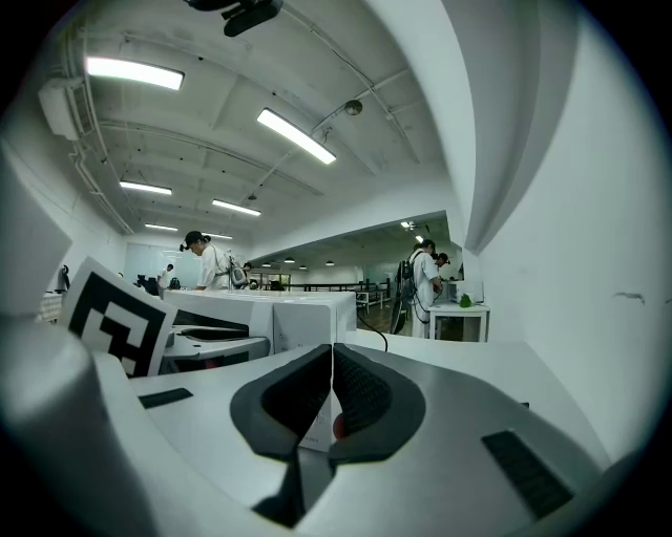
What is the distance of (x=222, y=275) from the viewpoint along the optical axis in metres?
1.407

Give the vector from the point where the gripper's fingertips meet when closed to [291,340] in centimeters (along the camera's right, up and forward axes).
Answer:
(-4.9, -4.5, 8.2)

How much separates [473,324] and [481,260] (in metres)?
0.992

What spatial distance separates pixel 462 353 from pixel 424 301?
121.6cm

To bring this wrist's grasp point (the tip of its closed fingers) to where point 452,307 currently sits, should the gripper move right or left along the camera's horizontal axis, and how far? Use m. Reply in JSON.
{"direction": "right", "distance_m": 1.206}

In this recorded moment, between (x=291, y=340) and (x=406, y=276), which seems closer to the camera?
(x=291, y=340)

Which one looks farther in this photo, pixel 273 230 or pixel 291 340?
pixel 273 230

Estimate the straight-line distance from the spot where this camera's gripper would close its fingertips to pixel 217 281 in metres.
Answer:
1.731

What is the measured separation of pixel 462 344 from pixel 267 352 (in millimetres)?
821

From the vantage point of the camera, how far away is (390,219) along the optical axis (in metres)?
2.745

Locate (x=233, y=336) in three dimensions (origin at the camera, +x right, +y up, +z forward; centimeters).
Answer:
(-13.3, -9.5, 17.8)

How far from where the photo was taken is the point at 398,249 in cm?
443.3

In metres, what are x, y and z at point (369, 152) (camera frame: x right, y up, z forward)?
(0.595, 1.944, 2.406)

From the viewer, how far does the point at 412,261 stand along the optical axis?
5.881 ft

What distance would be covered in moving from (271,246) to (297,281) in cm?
159.5

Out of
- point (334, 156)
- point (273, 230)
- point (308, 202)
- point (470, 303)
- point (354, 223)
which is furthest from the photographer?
point (273, 230)

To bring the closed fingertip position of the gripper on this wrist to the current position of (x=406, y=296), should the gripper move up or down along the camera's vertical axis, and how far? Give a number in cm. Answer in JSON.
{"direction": "down", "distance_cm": 31.9}

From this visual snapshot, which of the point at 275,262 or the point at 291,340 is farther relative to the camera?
the point at 275,262

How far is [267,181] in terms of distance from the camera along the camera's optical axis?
3.465 meters

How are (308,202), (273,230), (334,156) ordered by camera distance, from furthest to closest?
(273,230) → (308,202) → (334,156)

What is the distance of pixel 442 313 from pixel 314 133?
2792 mm

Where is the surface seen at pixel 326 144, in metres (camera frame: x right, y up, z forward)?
(-0.148, 2.005, 2.286)

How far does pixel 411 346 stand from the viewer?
66.7 cm

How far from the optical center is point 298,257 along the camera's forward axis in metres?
5.762

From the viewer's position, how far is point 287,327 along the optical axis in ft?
0.629

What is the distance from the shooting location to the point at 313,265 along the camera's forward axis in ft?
18.180

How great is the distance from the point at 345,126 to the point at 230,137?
6.385 ft
